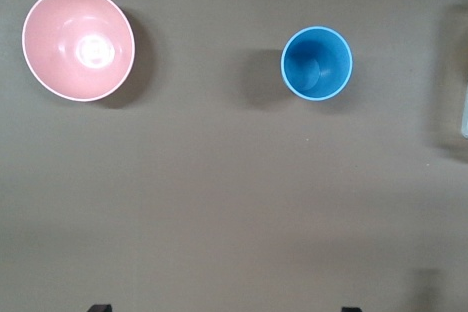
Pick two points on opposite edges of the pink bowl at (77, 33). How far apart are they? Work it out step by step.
Actual size ~ 13.7 cm
Edges: (35, 76), (121, 11)
Size in the image = sqrt((121 - 35)**2 + (76 - 11)**2) = 108 px
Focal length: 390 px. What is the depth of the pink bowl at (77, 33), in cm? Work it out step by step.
Distance = focal length * actual size / size in the image = 390 * 13.7 / 108 = 49.5 cm
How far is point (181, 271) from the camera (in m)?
0.588
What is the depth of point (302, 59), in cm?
54.2
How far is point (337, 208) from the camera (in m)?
0.587
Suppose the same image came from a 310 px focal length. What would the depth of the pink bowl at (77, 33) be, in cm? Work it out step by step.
Distance = focal length * actual size / size in the image = 310 * 13.7 / 108 = 39.3 cm
